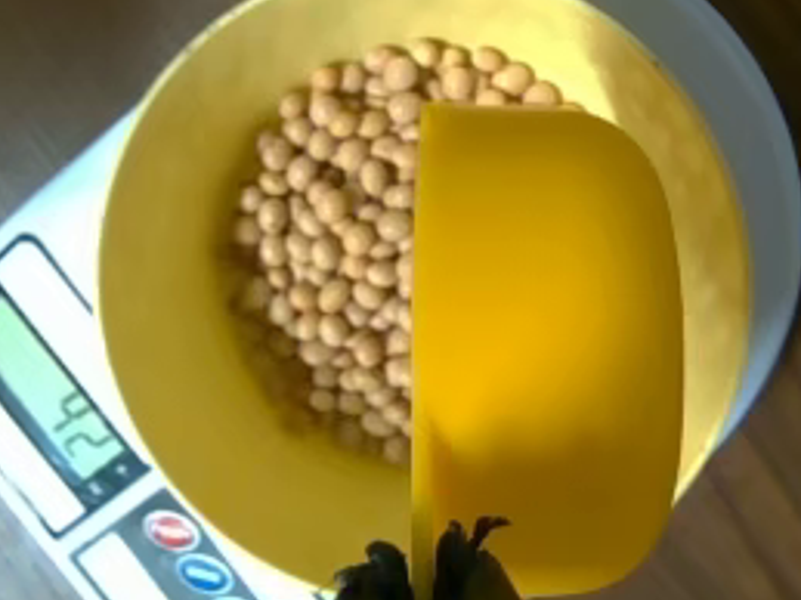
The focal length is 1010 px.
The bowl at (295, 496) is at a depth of 21 centimeters.
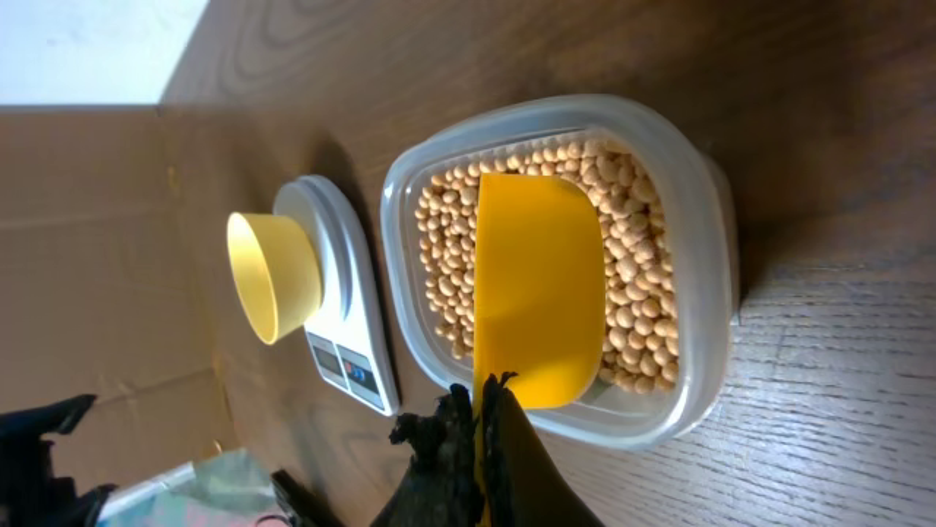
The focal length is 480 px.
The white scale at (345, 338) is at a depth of 44 centimeters.
